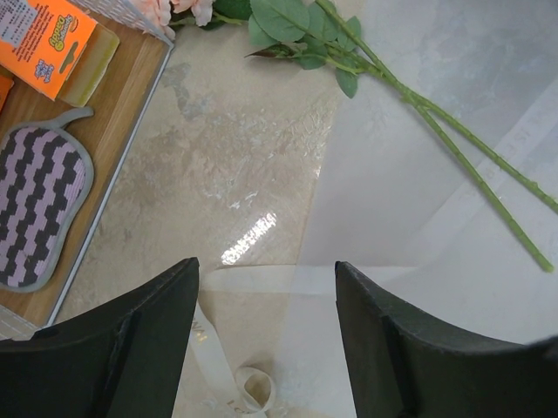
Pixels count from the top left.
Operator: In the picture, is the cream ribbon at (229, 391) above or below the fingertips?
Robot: below
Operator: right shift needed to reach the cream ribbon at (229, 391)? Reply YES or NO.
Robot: NO
